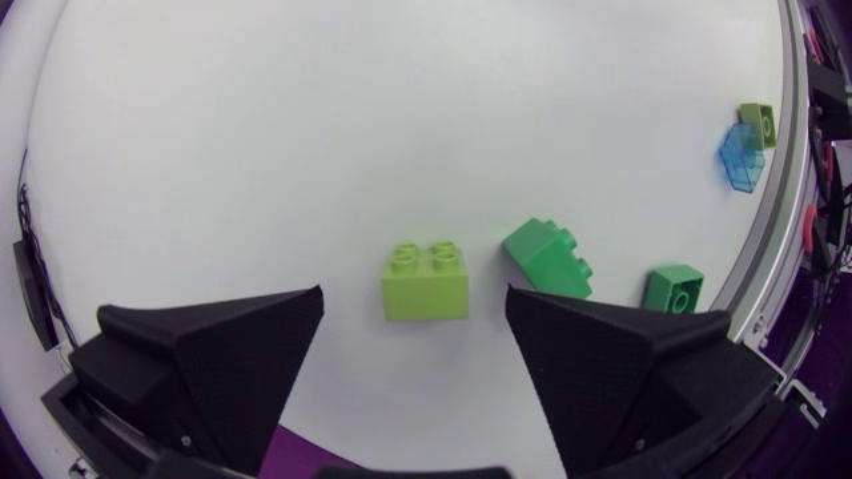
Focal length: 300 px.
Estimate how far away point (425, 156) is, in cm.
12.8
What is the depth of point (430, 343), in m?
0.15
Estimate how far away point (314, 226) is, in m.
0.14
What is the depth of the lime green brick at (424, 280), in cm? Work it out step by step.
True size ≈ 3.0 cm
Edge pixels: (381, 280), (467, 280)
Apparent size = 467 − 381 = 86 px
Distance = focal length × true size ÷ apparent size = 300 × 3.0 ÷ 86 = 10.5 cm
